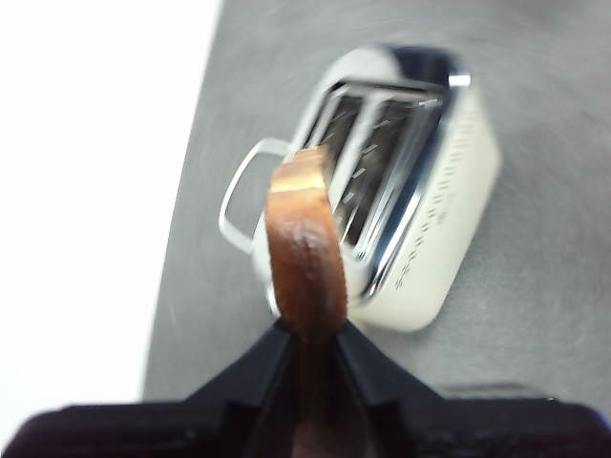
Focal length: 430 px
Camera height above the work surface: 49.9 cm
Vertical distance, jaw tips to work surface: 39.2 cm
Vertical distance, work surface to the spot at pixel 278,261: 41.8 cm
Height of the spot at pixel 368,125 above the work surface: 17.8 cm
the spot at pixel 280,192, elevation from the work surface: 41.7 cm
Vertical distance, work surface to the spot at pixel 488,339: 0.0 cm
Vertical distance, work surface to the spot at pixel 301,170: 40.9 cm
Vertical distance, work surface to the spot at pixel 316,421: 39.9 cm
